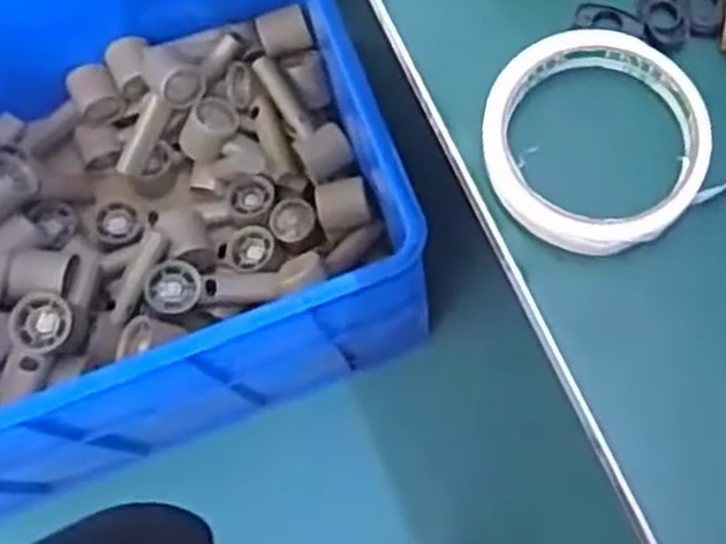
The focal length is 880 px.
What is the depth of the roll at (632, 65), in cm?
36.5
